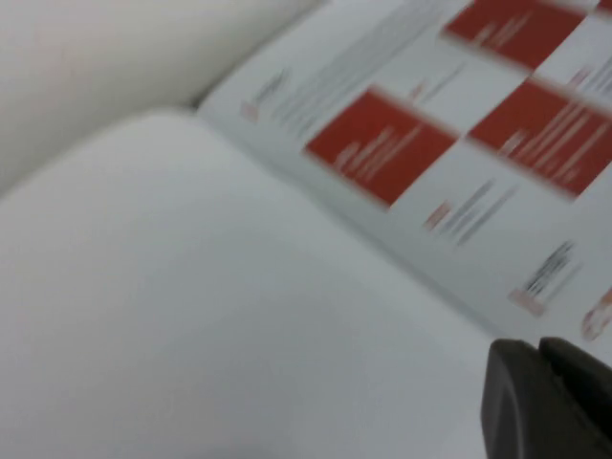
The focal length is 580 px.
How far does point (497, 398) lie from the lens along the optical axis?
0.104 metres

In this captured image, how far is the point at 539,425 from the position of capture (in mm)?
79

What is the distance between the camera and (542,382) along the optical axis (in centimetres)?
9.1

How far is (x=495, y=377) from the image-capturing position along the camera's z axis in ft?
0.351

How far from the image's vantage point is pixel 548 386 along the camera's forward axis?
0.090 meters

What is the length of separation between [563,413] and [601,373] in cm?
1.8

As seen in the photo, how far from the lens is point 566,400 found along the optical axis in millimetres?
86

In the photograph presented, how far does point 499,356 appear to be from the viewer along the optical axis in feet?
0.343

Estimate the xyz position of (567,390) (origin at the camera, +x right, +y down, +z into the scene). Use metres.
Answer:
(0.041, 0.024, 0.090)

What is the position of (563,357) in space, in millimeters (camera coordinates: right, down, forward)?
(45, 21, 101)

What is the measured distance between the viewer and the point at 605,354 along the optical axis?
0.689ft

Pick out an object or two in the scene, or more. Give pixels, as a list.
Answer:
- red squares [382, 143]
